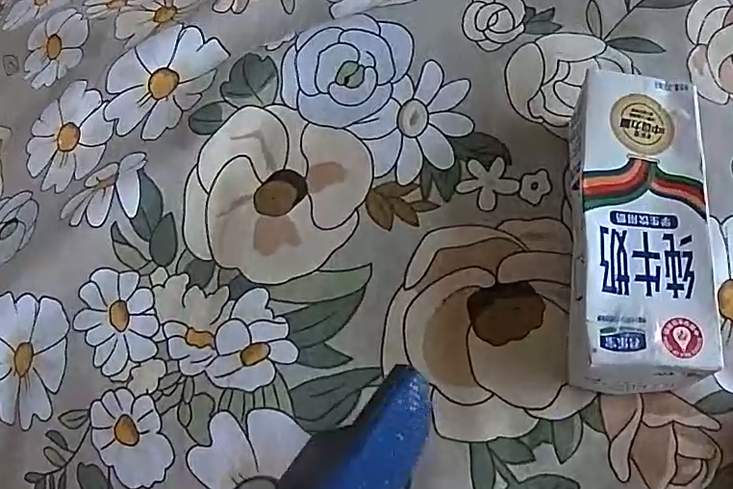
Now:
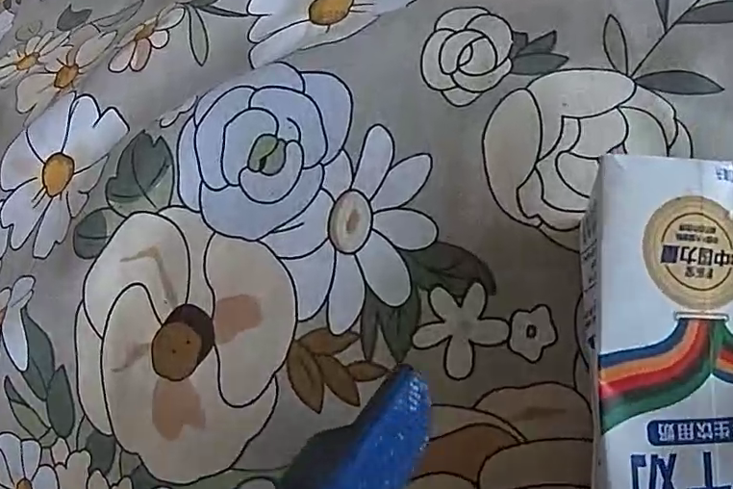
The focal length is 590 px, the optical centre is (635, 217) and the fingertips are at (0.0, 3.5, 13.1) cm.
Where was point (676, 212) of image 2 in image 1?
[629, 101]
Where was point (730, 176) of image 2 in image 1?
[663, 87]
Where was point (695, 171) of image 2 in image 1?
[641, 81]
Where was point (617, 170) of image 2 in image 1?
[592, 78]
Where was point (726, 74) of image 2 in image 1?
[668, 41]
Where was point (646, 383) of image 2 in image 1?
[609, 190]
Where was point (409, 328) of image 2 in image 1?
[453, 182]
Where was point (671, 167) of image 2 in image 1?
[627, 78]
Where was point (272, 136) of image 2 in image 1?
[354, 62]
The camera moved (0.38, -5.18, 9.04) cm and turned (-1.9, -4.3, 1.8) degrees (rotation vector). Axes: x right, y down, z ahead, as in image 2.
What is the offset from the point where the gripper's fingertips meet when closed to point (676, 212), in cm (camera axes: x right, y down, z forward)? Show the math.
Match in image 1: (629, 101)
Lens distortion: small
With the camera's turn undone = (629, 101) rotated by (1.9, 4.3, -1.8) degrees = (669, 80)
Shift in y = 80 - 212 = -132 px
Pixels from centre = 80 - 217 = -137 px
Depth = (focal length * move down - pixels from centre * move ahead) / shift = (590 * (-5.18) - (-137) * 9.04) / (-132) = (-3056.2 - (-1238.48)) / (-132) = -1817.72 / (-132) = 13.8 cm
Right of the camera = (x - centre x) * depth / focal length = (676 - 635) * 13.8 / 590 = 1.0 cm
Down from the camera = (y - centre y) * depth / focal length = (212 - 217) * 13.8 / 590 = -0.1 cm
From the fingertips = (right, down, depth) - fingertips = (1.0, -0.1, 13.8) - (0.0, 3.5, 13.1) = (1.0, -3.6, 0.7) cm
Between the fingers? no
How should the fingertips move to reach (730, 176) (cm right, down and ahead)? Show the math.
Match in image 1: (663, 87)
Lens distortion: small
With the camera's turn undone = (663, 87) rotated by (1.9, 4.3, -1.8) degrees = (704, 64)
Shift in y = 64 - 176 = -112 px
Pixels from centre = 64 - 217 = -153 px
Depth = (focal length * move down - pixels from centre * move ahead) / shift = (590 * (-5.18) - (-153) * 9.04) / (-112) = (-3056.2 - (-1383.12)) / (-112) = -1673.08 / (-112) = 14.9 cm
Right of the camera = (x - centre x) * depth / focal length = (730 - 635) * 14.9 / 590 = 2.4 cm
Down from the camera = (y - centre y) * depth / focal length = (176 - 217) * 14.9 / 590 = -1.0 cm
From the fingertips = (right, down, depth) - fingertips = (2.4, -1.0, 14.9) - (0.0, 3.5, 13.1) = (2.4, -4.5, 1.8) cm
Between the fingers? no
